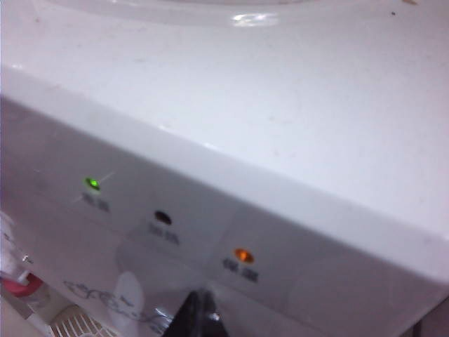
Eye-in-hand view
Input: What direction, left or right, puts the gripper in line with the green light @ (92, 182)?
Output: left
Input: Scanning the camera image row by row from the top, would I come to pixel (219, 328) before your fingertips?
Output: no
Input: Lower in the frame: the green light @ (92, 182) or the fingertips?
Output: the fingertips
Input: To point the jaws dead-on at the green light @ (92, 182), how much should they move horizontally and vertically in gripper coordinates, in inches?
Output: left 1.2; up 1.2
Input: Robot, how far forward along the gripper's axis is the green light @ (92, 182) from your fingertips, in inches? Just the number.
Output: 0.5
